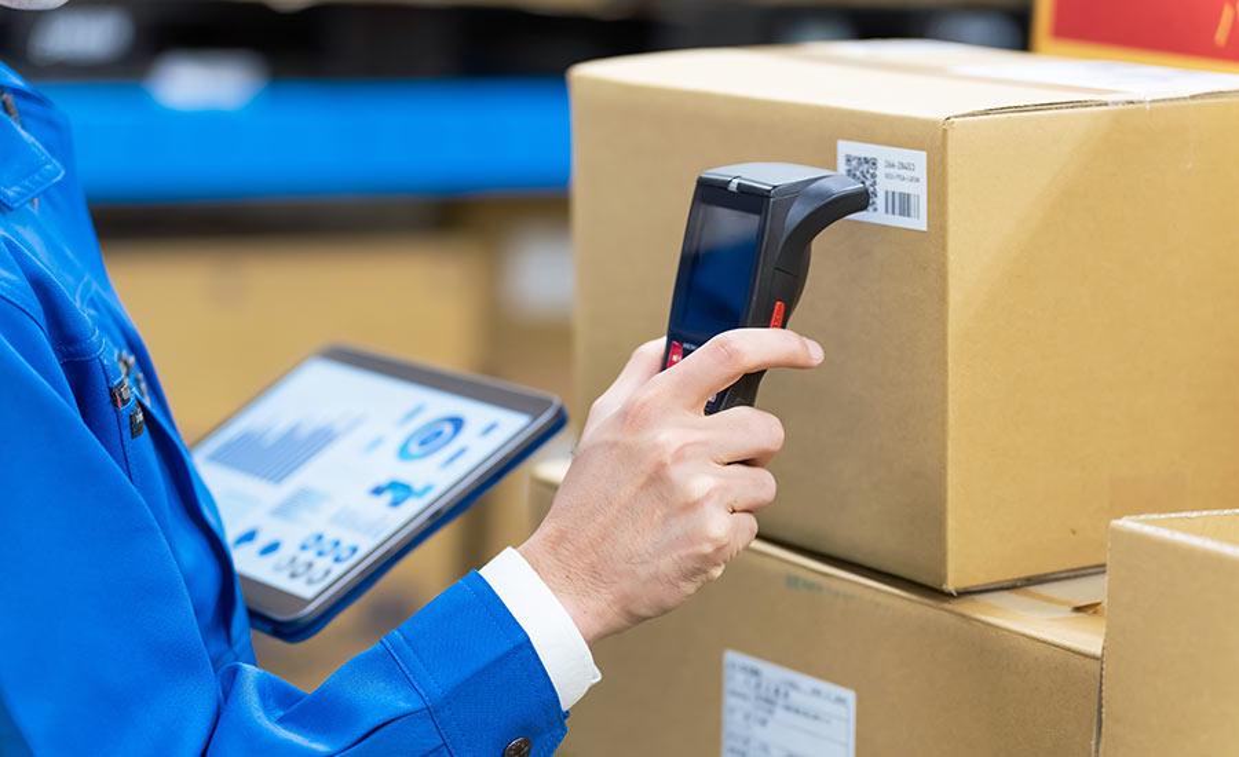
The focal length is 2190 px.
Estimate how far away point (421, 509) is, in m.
1.199
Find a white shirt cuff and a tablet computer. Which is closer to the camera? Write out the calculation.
White shirt cuff: at (544, 625), depth ~ 101.2 cm
Tablet computer: at (355, 474), depth ~ 126.8 cm
Compare the depths: 101.2 < 126.8
Answer: white shirt cuff
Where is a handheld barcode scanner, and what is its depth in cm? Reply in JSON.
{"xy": [750, 253], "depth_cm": 102.9}
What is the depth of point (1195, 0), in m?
1.173
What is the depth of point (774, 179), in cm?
103.3
